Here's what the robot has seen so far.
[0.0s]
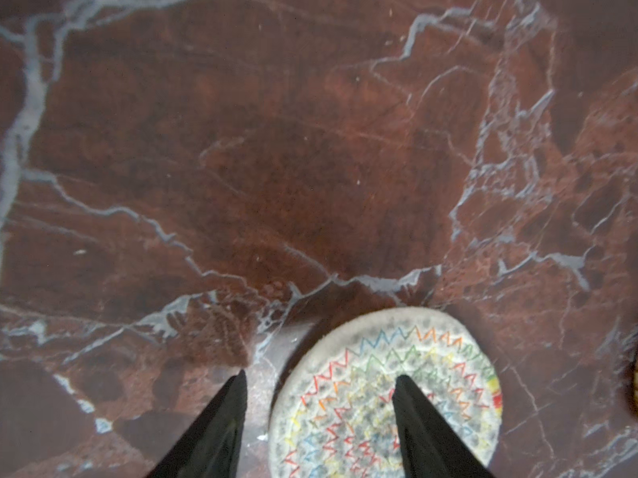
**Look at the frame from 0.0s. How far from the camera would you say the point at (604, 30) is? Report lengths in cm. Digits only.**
10.3

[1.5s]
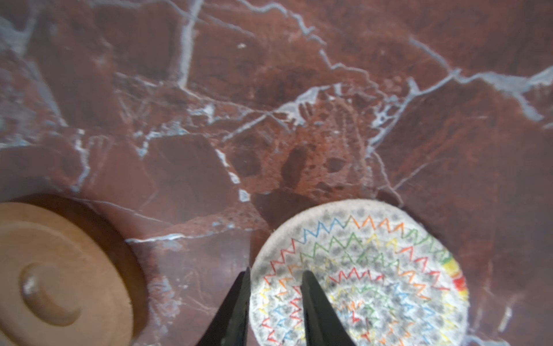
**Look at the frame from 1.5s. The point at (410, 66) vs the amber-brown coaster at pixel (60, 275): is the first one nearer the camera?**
yes

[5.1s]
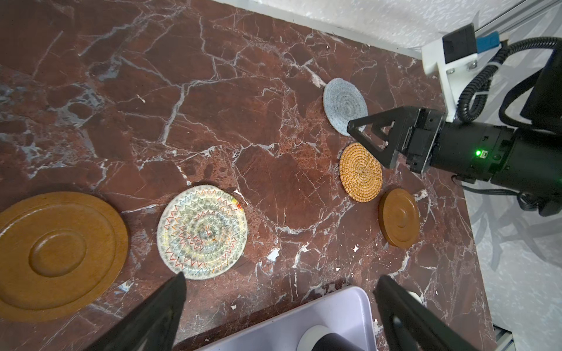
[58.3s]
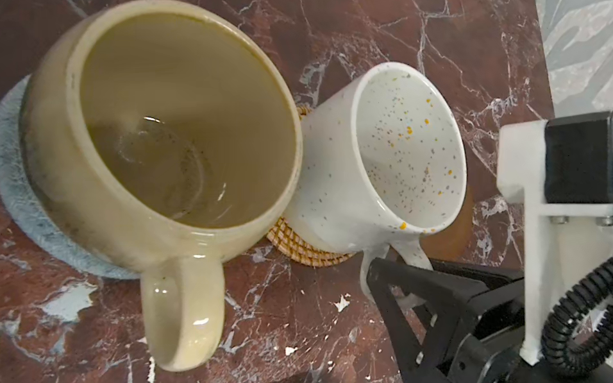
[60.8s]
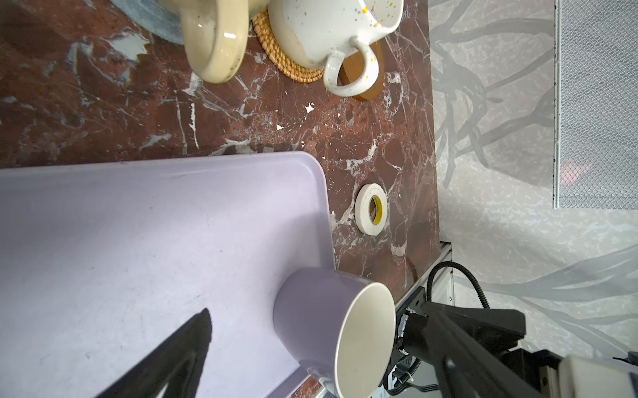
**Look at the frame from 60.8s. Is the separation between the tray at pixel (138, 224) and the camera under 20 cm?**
yes

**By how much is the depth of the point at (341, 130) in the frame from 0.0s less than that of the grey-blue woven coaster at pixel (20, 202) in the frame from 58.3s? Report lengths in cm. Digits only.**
13.0

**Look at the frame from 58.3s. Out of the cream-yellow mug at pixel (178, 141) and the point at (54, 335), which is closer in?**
point at (54, 335)

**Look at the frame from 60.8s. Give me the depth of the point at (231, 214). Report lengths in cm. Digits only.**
19.0

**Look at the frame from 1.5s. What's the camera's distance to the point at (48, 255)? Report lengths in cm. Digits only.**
10.6

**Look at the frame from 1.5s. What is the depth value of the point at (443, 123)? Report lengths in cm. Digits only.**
8.1

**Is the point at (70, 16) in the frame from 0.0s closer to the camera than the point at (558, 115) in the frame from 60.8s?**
yes

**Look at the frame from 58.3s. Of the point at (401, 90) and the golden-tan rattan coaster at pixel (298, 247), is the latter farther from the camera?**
yes

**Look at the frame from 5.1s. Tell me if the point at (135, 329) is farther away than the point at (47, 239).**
no

